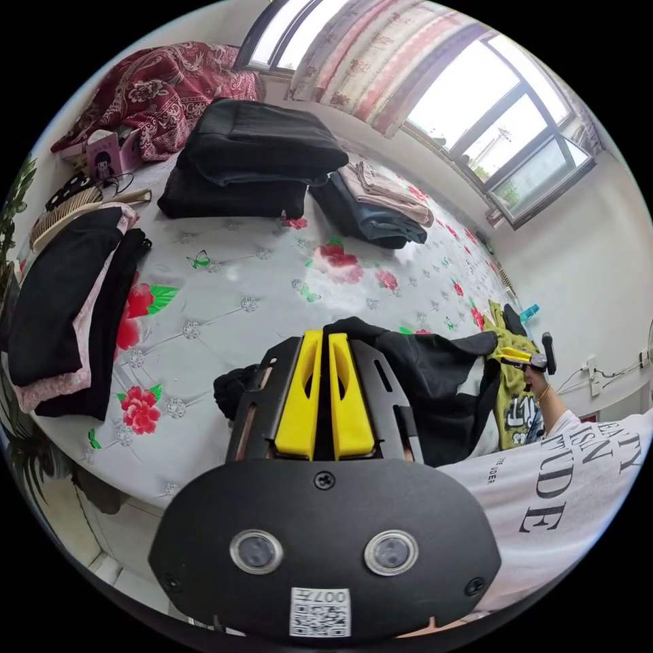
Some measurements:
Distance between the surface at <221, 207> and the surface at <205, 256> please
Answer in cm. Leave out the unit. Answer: 14.8
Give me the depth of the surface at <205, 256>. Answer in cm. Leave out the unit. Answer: 34.0
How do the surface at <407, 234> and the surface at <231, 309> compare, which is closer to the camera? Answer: surface at <231, 309>
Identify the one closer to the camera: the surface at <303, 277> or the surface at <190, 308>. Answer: surface at <190, 308>
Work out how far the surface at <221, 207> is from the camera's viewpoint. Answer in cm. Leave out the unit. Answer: 37.1
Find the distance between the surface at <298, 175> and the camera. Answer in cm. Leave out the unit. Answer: 38.7
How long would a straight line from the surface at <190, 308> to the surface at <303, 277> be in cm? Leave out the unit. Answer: 24.8
